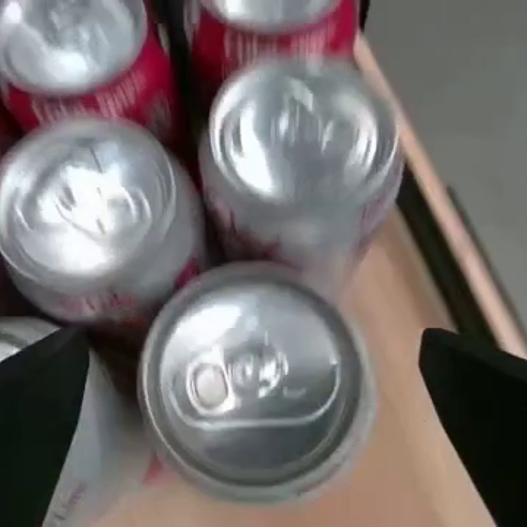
If you walked around to the far side and faced the camera, would the white-and-red canned beverage at pixel (92, 211) be on your left or right relative to the silver canned beverage at pixel (256, 385)?
Answer: Right
Of two statements, 'the white-and-red canned beverage at pixel (92, 211) is left of the centre' and 'the white-and-red canned beverage at pixel (92, 211) is right of the centre', which is false, the second or the first?
Answer: The second
